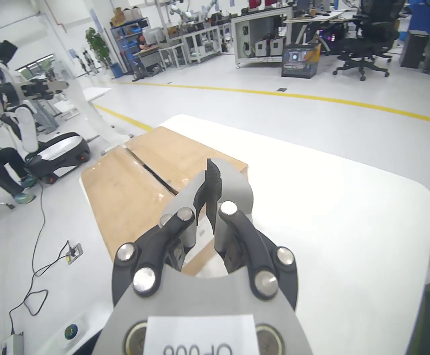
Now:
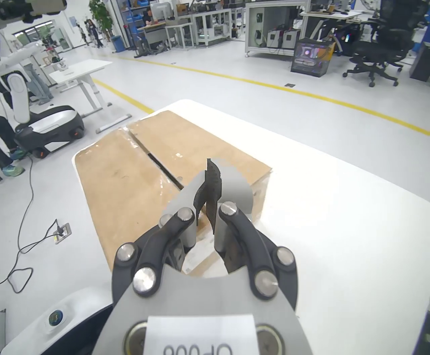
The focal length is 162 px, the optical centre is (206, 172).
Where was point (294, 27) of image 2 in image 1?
[280, 34]
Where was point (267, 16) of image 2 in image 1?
[253, 28]
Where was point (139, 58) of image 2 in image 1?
[137, 81]
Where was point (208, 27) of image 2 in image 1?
[199, 45]
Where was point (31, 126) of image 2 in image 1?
[39, 154]
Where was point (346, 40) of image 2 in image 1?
[332, 40]
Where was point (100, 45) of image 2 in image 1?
[100, 73]
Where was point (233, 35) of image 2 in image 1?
[223, 50]
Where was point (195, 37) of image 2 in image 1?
[187, 56]
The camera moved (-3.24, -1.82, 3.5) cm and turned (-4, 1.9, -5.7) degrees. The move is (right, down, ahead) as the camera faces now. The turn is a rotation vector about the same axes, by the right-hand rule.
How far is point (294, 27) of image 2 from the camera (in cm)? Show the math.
Same point in image 1: (280, 34)
Lens distortion: too large to triangulate
Depth ≈ 279.1 cm
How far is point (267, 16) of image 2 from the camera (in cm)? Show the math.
Same point in image 1: (253, 28)
Lens distortion: too large to triangulate
Depth ≈ 266.8 cm
